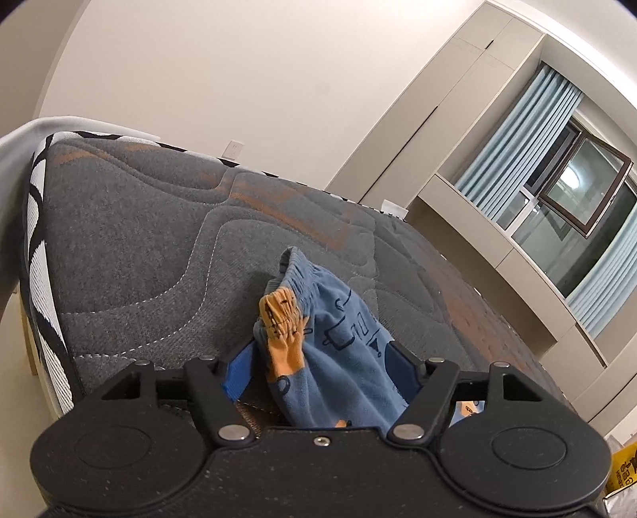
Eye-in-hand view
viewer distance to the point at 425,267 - 77cm
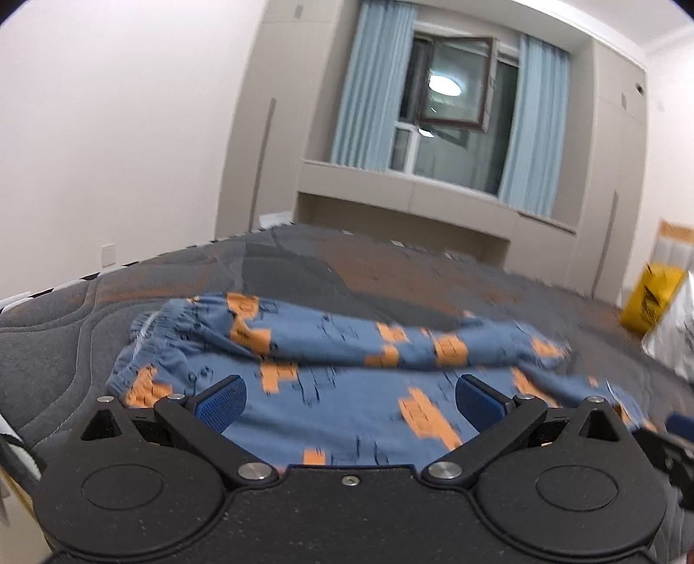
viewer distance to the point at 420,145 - 239cm
